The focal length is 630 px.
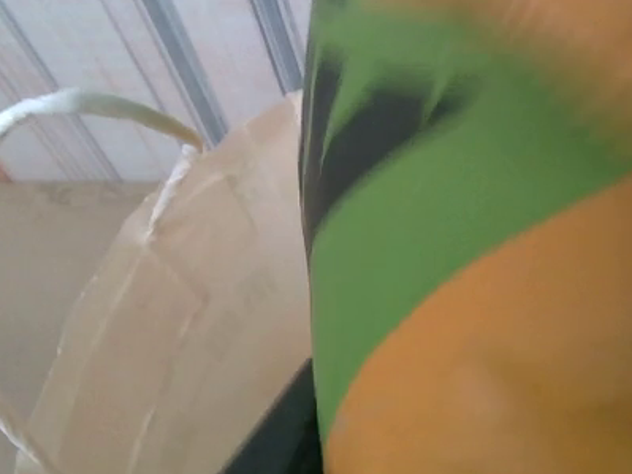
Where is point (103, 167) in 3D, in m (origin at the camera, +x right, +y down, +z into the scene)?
(-0.200, -0.067, 0.613)

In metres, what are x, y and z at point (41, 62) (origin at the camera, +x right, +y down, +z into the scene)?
(-0.221, -0.142, 0.517)

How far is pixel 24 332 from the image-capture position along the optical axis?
539 mm

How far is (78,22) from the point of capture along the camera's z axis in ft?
1.55

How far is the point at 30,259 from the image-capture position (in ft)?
1.93

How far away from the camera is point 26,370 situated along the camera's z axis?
51.7 cm

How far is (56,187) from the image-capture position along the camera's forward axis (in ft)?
2.11

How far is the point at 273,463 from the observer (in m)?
0.07

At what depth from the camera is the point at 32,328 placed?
0.54 meters

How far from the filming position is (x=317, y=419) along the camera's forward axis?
0.261ft

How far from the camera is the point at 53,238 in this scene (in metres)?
0.60

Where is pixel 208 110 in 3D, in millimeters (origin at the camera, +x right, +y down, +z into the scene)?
(-88, -104, 516)
